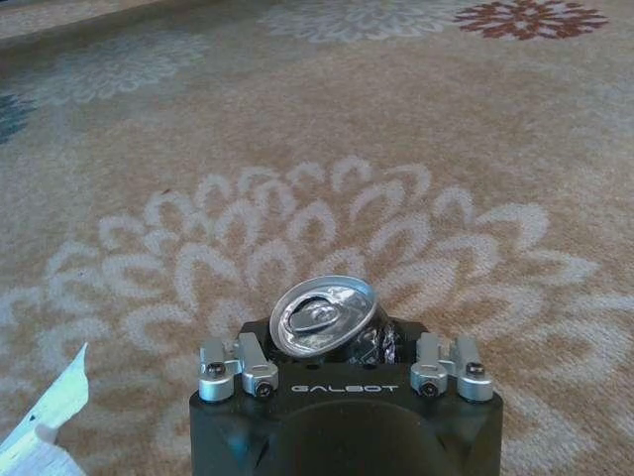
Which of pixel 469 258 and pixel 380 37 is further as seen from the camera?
pixel 380 37

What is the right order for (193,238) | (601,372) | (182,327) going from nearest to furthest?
1. (601,372)
2. (182,327)
3. (193,238)

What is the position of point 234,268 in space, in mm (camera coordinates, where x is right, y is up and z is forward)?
(-56, -19, 278)

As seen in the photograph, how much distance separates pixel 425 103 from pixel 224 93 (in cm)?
25.9

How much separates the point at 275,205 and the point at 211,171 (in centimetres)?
9.2

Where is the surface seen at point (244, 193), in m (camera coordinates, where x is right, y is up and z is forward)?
(-0.060, 0.042, 0.343)

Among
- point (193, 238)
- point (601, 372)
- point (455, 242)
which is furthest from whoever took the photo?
point (193, 238)

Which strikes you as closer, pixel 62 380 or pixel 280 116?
pixel 62 380

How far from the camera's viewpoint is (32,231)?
33.6 centimetres

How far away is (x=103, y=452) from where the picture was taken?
0.637 feet

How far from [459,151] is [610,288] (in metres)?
0.17

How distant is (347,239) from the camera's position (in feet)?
0.94

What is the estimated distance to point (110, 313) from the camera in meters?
0.26

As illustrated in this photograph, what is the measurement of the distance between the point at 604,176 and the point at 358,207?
0.20m

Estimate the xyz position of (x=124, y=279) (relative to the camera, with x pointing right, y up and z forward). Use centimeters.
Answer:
(-13.7, -2.8, 28.2)

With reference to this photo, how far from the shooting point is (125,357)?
23.4 centimetres

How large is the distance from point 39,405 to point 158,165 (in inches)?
10.15

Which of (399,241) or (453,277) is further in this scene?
(399,241)

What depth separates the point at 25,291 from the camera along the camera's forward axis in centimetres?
28.4

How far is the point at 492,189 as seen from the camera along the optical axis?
312 millimetres

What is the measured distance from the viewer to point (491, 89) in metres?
0.44

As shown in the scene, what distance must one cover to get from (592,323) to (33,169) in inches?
20.48

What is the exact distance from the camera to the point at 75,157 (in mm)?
427
